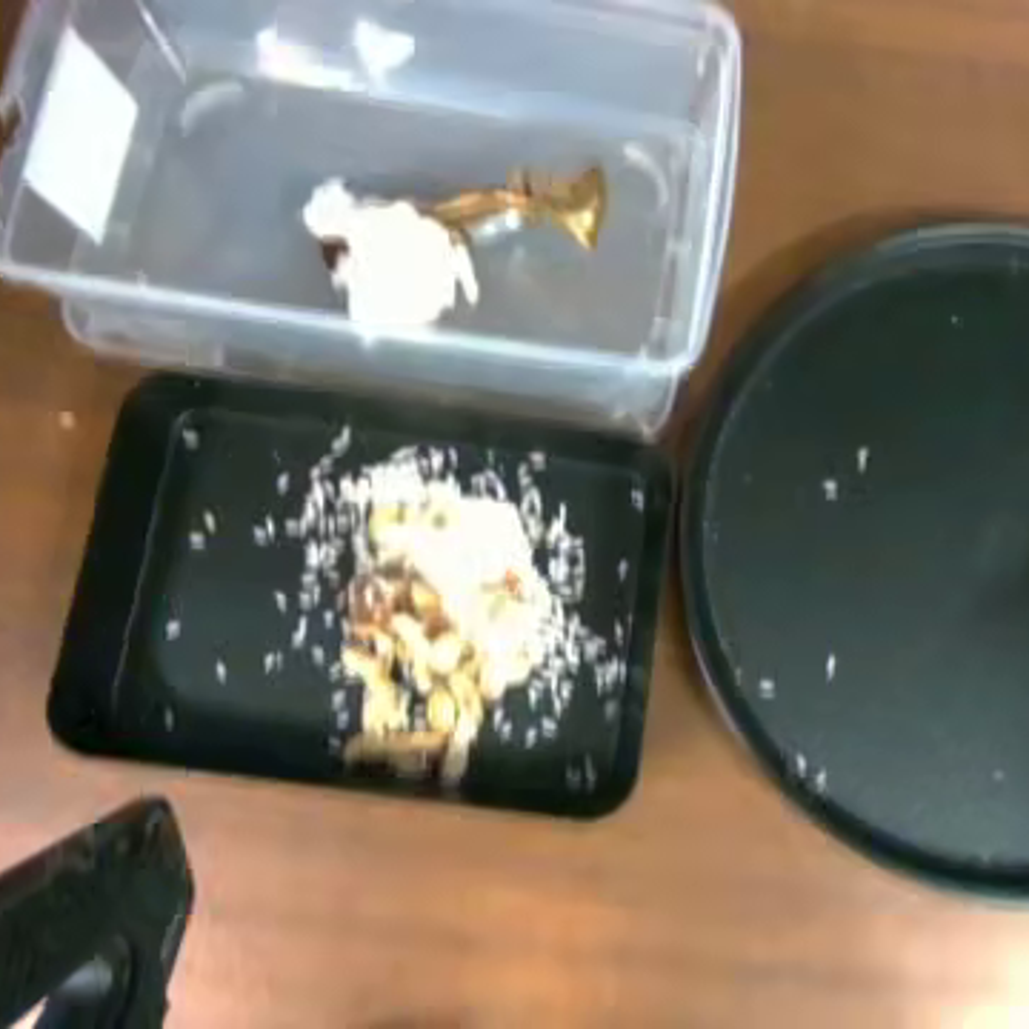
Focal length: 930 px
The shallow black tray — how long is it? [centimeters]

roughly 27.6 centimeters

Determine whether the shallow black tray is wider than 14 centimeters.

yes

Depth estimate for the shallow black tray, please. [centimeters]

roughly 45.8 centimeters

